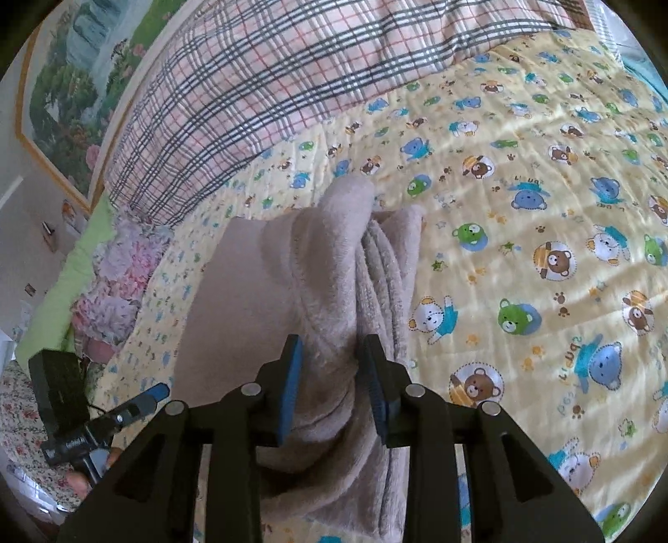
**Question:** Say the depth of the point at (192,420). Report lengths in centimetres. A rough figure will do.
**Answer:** Approx. 6cm

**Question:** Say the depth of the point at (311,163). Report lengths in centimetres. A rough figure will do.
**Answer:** Approx. 38cm

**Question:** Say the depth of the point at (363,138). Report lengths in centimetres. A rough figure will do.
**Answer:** Approx. 33cm

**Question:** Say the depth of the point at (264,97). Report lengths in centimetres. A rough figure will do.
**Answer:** Approx. 39cm

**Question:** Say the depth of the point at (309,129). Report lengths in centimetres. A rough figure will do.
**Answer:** Approx. 41cm

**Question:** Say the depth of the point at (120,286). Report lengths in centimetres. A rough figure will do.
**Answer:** Approx. 59cm

